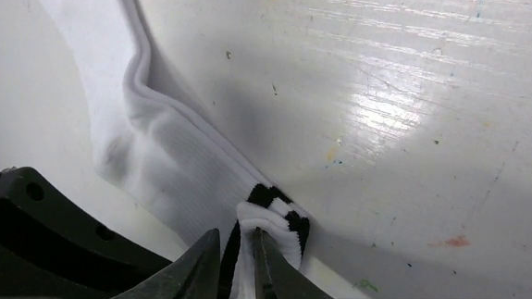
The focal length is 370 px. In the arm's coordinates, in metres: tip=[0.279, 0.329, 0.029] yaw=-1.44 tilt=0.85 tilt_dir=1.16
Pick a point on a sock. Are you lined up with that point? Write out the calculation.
Sock: pixel (156, 150)
Spot straight below the gripper: (247, 233)
Error right in the picture ≈ -0.070 m
Error up in the picture ≈ 0.017 m
Picture right, in the arm's axes = (cos(yaw), sin(yaw)) = (cos(-1.44), sin(-1.44)) = (0.130, -0.991)
Picture up, in the arm's axes = (-sin(yaw), cos(yaw)) = (0.991, 0.130)
Move = error right * picture right + error up * picture up = -0.070 * (0.130, -0.991) + 0.017 * (0.991, 0.130) = (0.008, 0.072) m
Target = tip + move = (0.279, 0.329) + (0.008, 0.072) = (0.287, 0.401) m
Length of the move = sqrt(0.008^2 + 0.072^2) = 0.072 m
Lined up (within 0.02 m)? 0.072 >= 0.02, so no
